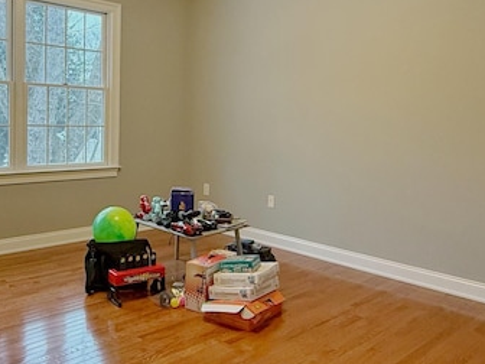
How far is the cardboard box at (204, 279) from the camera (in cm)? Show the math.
Endpoints: (217, 249), (186, 308)
Physical span ≈ 42.1 cm
Span in the image = √((217 - 186)² + (308 - 249)²) = 67 px
Focal length ≈ 480 px
Distance from the camera = focal length × physical span / span in the image = 480 × 42.1 / 67 = 301.6 cm
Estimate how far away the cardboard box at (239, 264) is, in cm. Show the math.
Endpoints: (218, 264), (261, 262)
Physical span ≈ 27.2 cm
Span in the image = √((261 - 218)² + (264 - 262)²) = 43 px
Distance from the camera = focal length × physical span / span in the image = 480 × 27.2 / 43 = 303.6 cm
